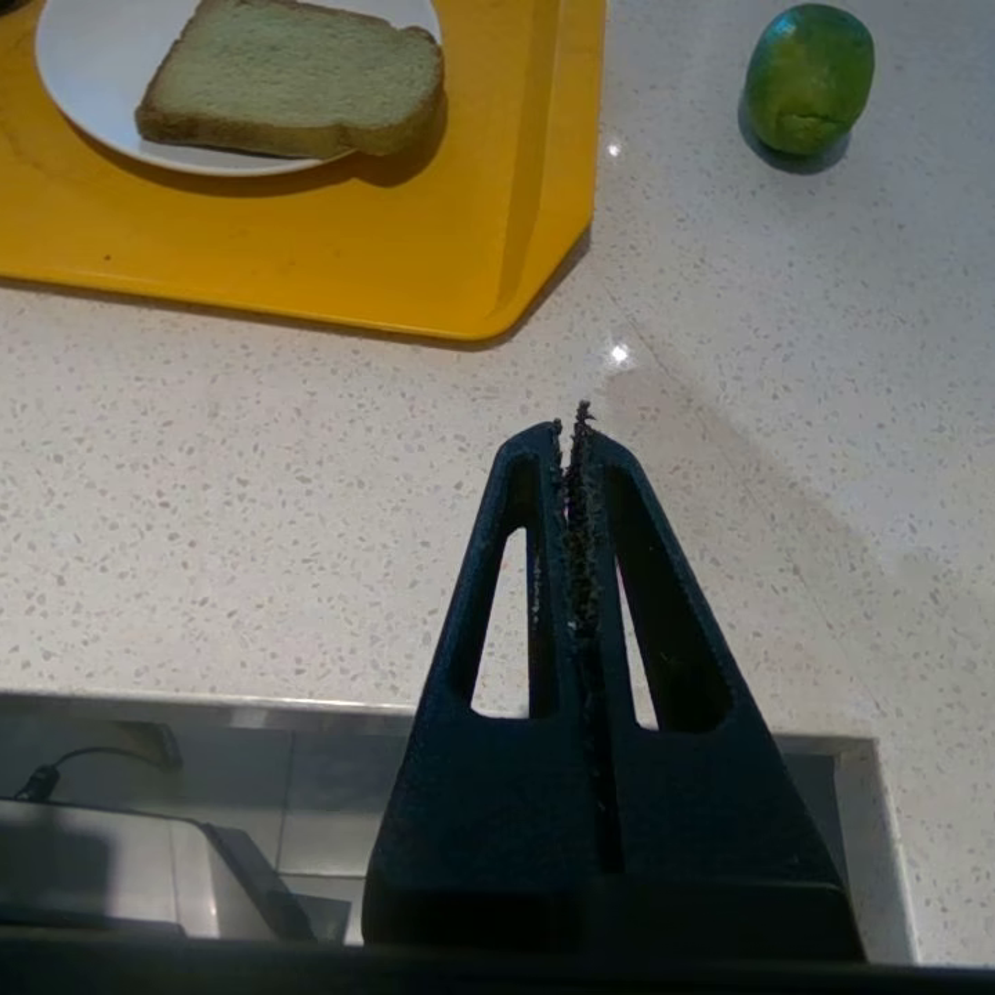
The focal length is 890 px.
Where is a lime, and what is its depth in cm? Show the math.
Pixel: (807, 84)
Edges: (751, 61), (865, 99)
Size in pixels = √((865 − 751)² + (99 − 61)²) = 120 px
Real size ≈ 6.0 cm
Depth = focal length × real size / size in pixels = 890 × 6.0 / 120 = 44.5 cm
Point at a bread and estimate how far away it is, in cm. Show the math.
Pixel: (290, 78)
Edges: (160, 64), (442, 93)
Size in pixels = √((442 − 160)² + (93 − 64)²) = 283 px
Real size ≈ 13.8 cm
Depth = focal length × real size / size in pixels = 890 × 13.8 / 283 = 43.4 cm
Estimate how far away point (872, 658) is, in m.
0.35
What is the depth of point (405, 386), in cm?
39.1
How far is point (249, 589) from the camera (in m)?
0.34
